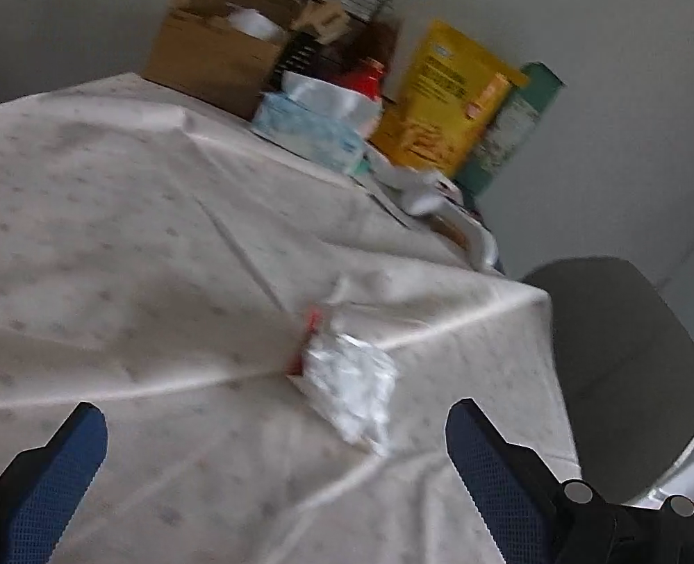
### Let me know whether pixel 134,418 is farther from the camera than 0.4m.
no

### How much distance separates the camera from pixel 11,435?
roughly 0.135m

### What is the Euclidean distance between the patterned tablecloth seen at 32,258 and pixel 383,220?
roughly 0.396m

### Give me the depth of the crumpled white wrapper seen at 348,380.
roughly 0.232m

